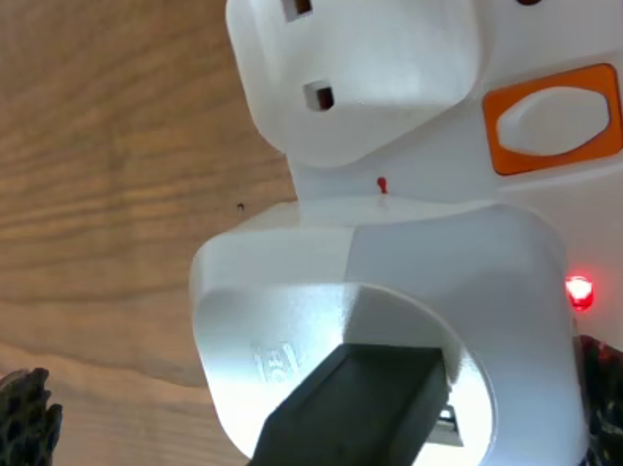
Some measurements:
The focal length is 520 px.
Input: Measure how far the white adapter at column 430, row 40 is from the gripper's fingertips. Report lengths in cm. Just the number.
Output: 6.9
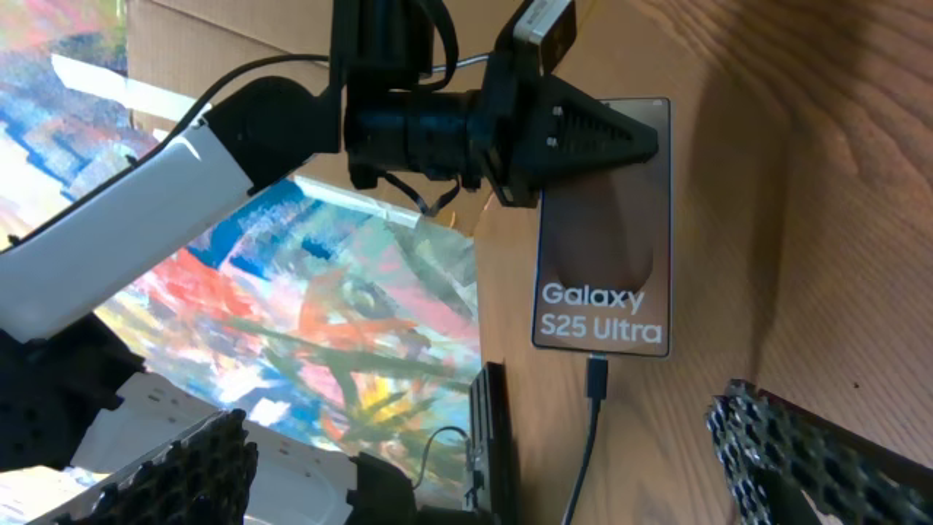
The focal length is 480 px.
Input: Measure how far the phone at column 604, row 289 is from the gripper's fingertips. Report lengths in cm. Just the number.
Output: 19.8
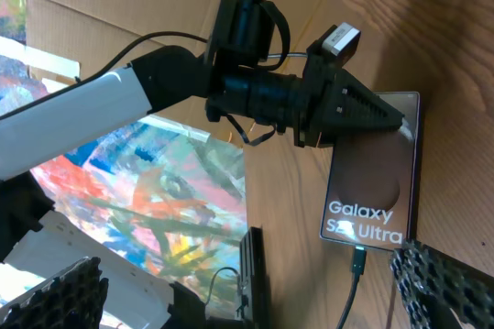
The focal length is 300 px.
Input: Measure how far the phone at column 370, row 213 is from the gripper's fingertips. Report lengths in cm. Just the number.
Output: 22.5
